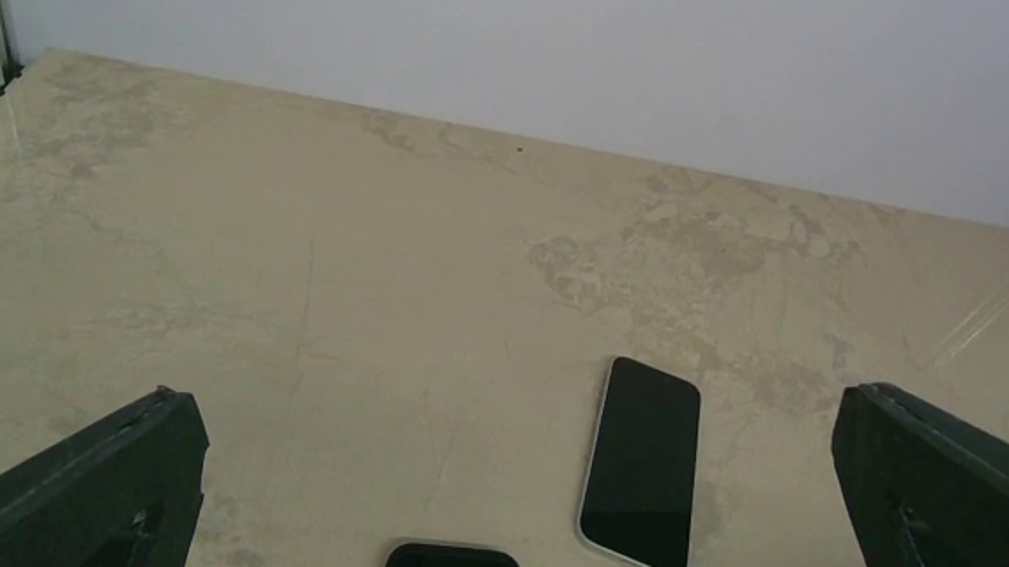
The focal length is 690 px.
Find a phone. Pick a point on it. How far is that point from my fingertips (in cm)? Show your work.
Where the fingertips would meet: at (519, 426), depth: about 9.5 cm
Phone: at (638, 493), depth: about 43.5 cm
Ahead = object depth - fingertip depth = 43.5 - 9.5 = 34.0 cm
Right of the fingertips: about 8.1 cm
Down from the fingertips: about 16.3 cm
Total distance = sqrt(ahead^2 + right^2 + down^2) = sqrt(34.0^2 + 8.1^2 + 16.3^2) = 38.6 cm
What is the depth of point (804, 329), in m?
0.609
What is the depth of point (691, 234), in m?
0.671
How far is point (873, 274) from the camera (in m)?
0.703
